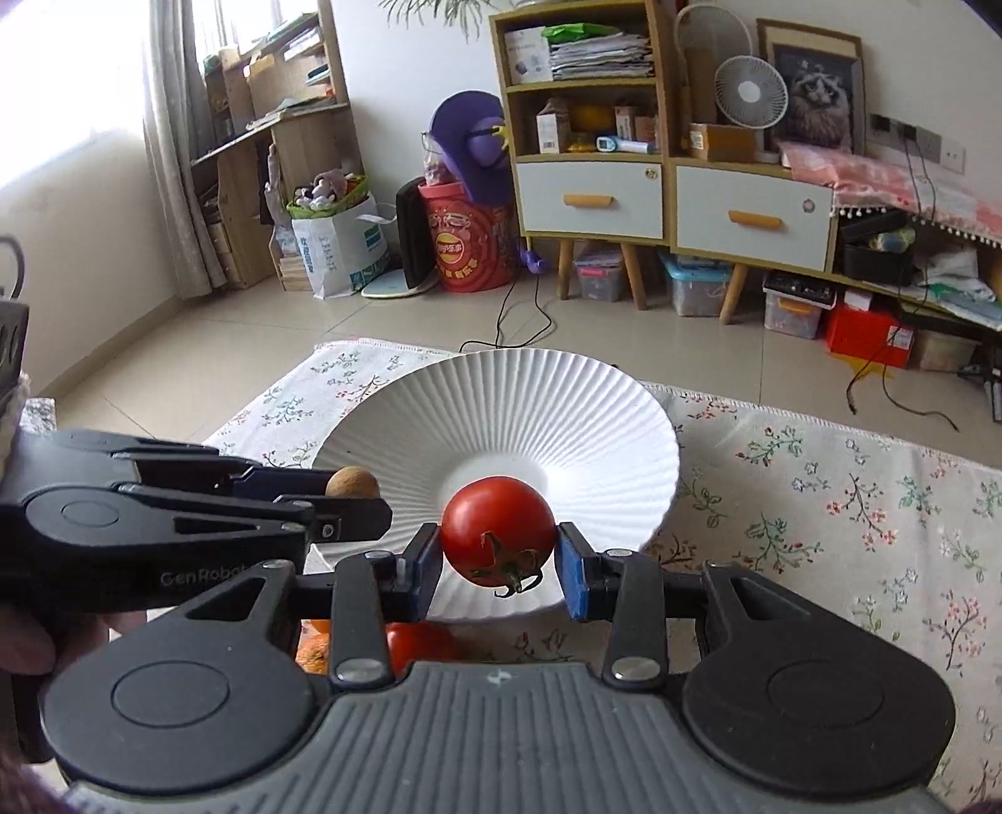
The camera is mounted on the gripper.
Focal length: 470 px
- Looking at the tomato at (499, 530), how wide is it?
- Measured across, the tomato at (499, 530) comes to 3.4 centimetres.
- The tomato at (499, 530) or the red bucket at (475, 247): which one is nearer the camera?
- The tomato at (499, 530) and the red bucket at (475, 247) differ in depth, and the closer of them is the tomato.
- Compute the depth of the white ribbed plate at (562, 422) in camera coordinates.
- In this image, the depth of the white ribbed plate at (562, 422) is roughly 29.4 centimetres.
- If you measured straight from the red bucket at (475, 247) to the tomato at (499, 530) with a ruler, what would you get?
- A straight line from the red bucket at (475, 247) to the tomato at (499, 530) would be 127.0 centimetres long.
